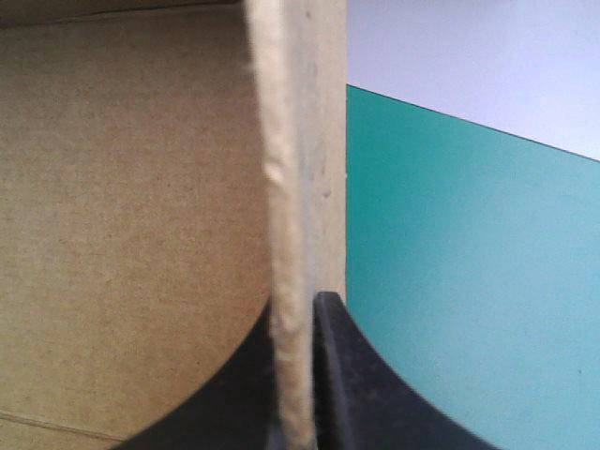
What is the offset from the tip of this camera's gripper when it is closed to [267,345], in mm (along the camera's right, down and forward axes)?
(-7, -5, -32)

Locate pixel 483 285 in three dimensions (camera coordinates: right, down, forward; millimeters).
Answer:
(180, 81, 456)

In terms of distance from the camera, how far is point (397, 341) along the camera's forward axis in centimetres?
44.8

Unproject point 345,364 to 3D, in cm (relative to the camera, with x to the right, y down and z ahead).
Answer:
(0.8, 2.9, 8.4)

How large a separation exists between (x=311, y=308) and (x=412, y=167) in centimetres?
46.7

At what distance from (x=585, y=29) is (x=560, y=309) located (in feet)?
1.238

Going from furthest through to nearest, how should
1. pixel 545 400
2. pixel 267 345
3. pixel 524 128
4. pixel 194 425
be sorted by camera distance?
pixel 524 128 → pixel 545 400 → pixel 267 345 → pixel 194 425

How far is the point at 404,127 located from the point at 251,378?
0.539 meters

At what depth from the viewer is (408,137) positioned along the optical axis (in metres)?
0.573

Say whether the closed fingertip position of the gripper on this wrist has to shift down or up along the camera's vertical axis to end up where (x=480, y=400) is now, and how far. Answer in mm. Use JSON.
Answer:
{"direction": "down", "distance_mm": 139}

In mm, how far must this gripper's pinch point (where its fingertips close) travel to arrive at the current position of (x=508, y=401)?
355

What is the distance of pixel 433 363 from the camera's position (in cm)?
43.1

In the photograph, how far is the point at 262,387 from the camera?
0.076 metres

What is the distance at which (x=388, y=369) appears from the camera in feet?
0.271

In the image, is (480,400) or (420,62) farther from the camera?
(420,62)

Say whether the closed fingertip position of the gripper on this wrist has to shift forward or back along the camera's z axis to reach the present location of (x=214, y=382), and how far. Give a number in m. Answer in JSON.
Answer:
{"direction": "back", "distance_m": 0.045}

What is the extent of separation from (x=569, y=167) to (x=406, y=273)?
0.684 ft

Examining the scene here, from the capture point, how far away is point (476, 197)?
507 millimetres

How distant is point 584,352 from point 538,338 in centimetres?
3.6

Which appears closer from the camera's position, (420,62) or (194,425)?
(194,425)

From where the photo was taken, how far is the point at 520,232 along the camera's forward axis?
0.474 m

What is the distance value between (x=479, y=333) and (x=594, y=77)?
1.127 ft

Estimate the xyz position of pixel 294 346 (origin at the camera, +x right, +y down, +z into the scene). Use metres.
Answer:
(-0.001, 0.029, 0.094)

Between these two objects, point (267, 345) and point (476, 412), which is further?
point (476, 412)

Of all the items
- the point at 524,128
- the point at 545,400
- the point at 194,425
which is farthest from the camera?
the point at 524,128

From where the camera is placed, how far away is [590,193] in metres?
0.476

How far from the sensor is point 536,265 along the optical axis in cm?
45.3
